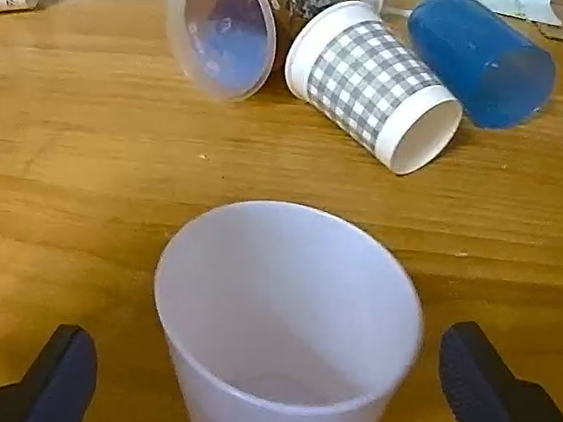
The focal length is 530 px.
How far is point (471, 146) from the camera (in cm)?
31.3
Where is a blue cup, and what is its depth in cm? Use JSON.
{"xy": [474, 52], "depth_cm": 30.3}
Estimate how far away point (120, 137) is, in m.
0.308
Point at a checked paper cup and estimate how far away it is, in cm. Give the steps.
Pixel: (345, 63)
Opposite edges: (307, 25), (436, 154)
Span in pixels = sqrt((436 - 307)^2 + (154 - 25)^2) = 182 px
Actual span ≈ 10.2 cm
Depth = focal length * actual span / span in pixels = 530 * 10.2 / 182 = 29.7 cm
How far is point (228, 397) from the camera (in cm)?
10.9
